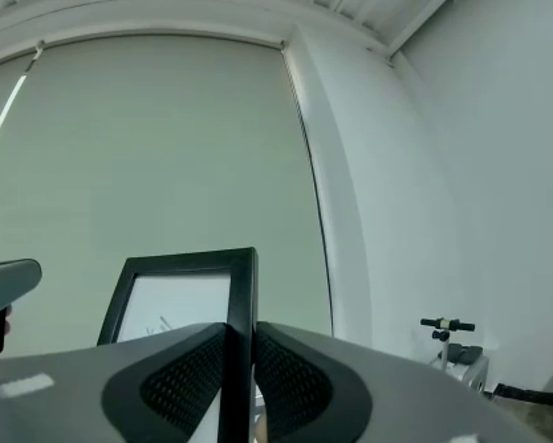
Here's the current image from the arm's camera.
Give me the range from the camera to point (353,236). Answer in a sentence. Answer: I'd say 81.5 cm.
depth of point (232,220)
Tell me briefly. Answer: About 77.6 cm from the camera.
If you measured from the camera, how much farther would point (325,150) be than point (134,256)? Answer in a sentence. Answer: Point (325,150) is 36.1 cm farther back.
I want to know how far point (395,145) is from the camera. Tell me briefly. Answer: Maybe 105.2 cm.
